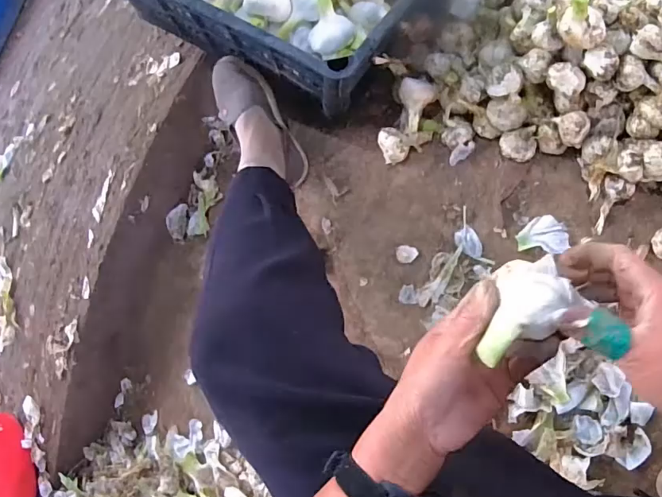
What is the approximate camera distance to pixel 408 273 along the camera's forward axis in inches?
26.20

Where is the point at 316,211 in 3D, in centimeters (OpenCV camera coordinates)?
(-2.3, -5.7, 74.7)

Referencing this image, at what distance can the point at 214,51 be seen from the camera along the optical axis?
29.65 inches

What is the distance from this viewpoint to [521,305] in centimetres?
28.9

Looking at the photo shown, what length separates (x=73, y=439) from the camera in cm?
82.7

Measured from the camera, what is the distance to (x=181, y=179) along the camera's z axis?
2.763 feet

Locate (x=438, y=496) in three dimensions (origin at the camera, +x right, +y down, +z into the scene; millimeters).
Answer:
(70, 175, 308)

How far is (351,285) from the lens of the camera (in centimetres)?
70.8

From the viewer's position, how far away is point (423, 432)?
0.965 feet

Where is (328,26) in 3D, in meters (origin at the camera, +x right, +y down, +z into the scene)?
(-0.019, -0.272, 0.562)

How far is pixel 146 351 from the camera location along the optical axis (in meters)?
0.858

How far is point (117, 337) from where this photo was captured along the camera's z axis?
842 millimetres
